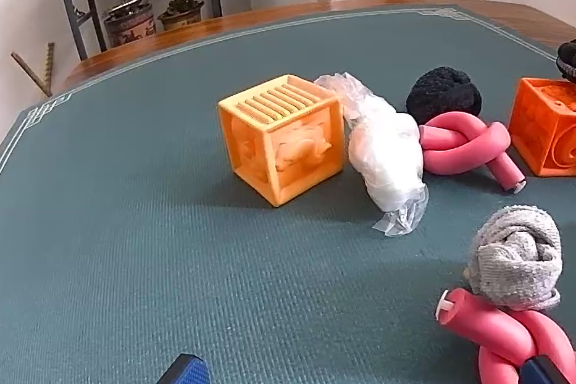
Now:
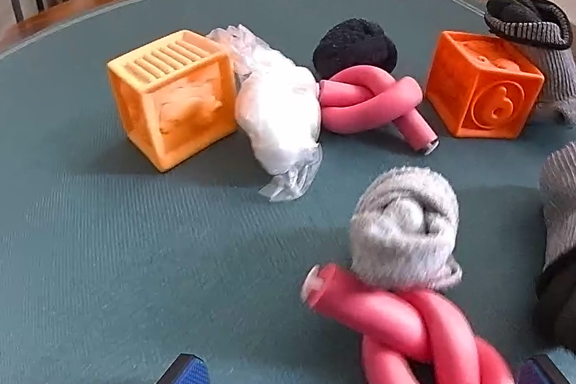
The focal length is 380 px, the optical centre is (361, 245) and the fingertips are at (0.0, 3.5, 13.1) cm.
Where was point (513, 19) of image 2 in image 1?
out of view
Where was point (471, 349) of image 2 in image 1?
[571, 361]
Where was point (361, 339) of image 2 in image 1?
[477, 354]
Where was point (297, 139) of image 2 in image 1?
[407, 180]
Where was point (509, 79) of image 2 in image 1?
out of view
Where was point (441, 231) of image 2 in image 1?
[553, 258]
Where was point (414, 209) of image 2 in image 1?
[530, 240]
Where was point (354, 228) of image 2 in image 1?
[482, 256]
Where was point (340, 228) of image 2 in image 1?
[447, 260]
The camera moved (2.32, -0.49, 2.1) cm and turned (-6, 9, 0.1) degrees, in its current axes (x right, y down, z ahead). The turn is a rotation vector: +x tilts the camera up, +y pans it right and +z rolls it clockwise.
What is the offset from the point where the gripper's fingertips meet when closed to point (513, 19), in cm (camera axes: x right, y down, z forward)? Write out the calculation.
Same point in image 1: out of view, so can't triangulate
Depth by eye: about 18.9 cm
Right of the camera: about 9.3 cm
Down from the camera: about -13.9 cm
From the fingertips = (right, down, depth) - fingertips = (9.3, -13.9, 18.9) - (0.0, 3.5, 13.1) = (9.3, -17.4, 5.8) cm
Would the fingertips close on that exact spot? no
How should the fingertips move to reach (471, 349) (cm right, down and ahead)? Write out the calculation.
Same point in image 1: (571, 361)
Lens distortion: too large to triangulate
Depth by eye: about 11.8 cm
Right of the camera: about 3.6 cm
Down from the camera: about 3.4 cm
From the fingertips = (right, down, depth) - fingertips = (3.6, 3.4, 11.8) - (0.0, 3.5, 13.1) = (3.6, -0.1, -1.3) cm
Would the fingertips close on that exact spot? maybe
